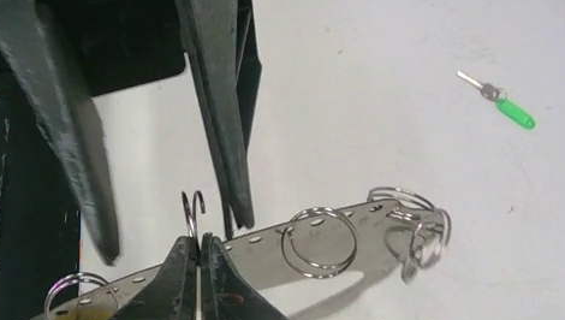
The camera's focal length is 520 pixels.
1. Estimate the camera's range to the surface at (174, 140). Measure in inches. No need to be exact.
18 inches.
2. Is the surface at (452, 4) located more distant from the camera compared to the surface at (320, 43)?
Yes.
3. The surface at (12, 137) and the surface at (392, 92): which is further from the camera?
The surface at (392, 92).
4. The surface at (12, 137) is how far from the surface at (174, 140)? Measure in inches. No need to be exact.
5 inches.
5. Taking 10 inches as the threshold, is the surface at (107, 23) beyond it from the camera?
No.
